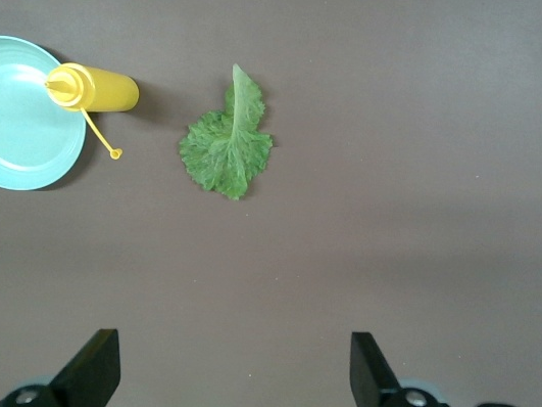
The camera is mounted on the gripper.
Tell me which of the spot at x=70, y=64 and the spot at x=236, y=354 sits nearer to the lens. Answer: the spot at x=70, y=64
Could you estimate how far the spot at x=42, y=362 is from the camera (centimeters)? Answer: 62.7 cm
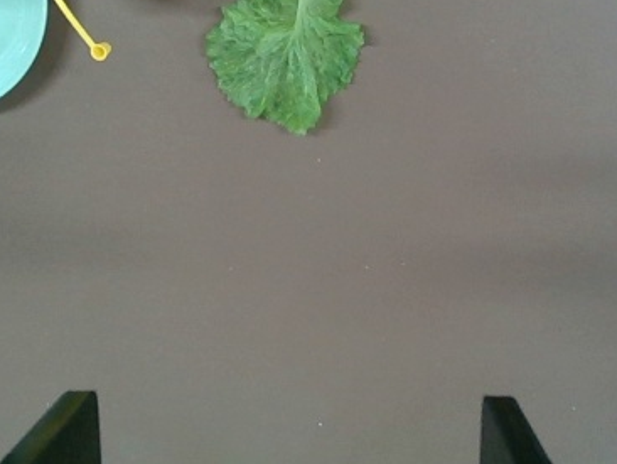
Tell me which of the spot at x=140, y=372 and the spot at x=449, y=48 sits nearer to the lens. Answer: the spot at x=449, y=48
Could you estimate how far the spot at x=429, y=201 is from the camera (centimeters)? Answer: 55.7 cm
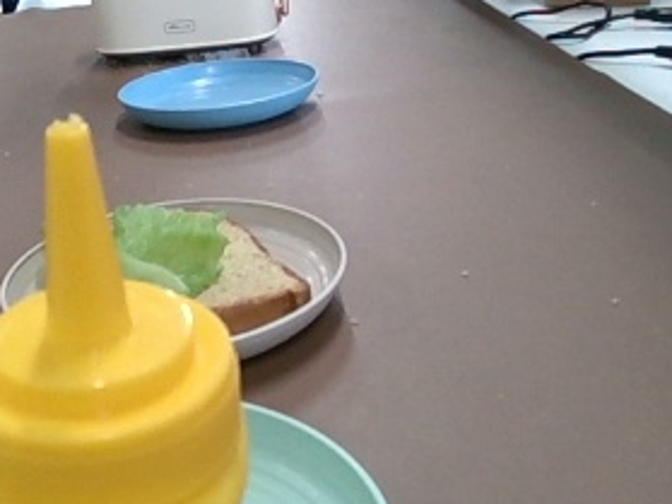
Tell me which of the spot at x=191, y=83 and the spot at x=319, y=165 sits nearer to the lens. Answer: the spot at x=319, y=165
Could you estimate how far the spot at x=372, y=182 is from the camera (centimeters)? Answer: 70.7 cm
